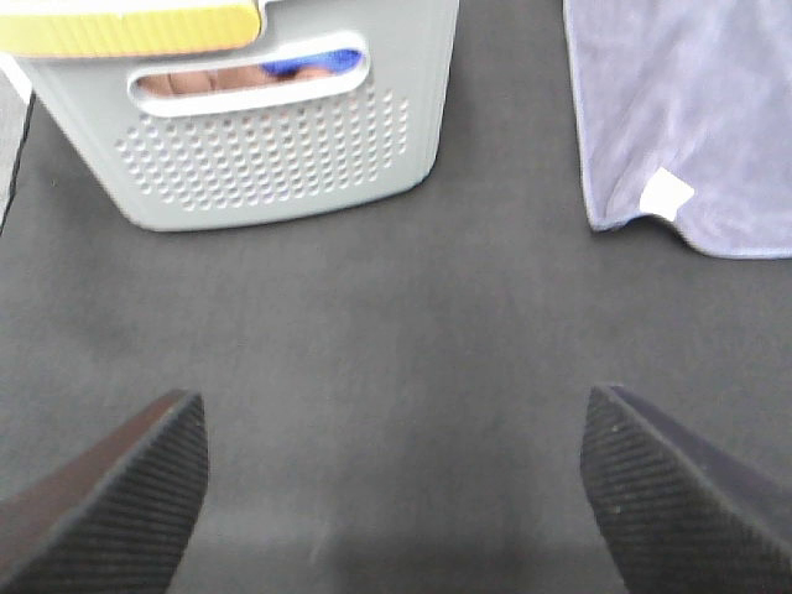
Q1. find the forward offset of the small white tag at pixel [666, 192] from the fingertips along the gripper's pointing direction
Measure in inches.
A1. 12.4

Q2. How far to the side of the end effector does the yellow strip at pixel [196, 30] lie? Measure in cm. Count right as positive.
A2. -8.4

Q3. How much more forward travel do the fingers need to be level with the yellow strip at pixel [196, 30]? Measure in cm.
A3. 19.1

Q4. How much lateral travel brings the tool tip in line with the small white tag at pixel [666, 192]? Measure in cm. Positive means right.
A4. 19.4

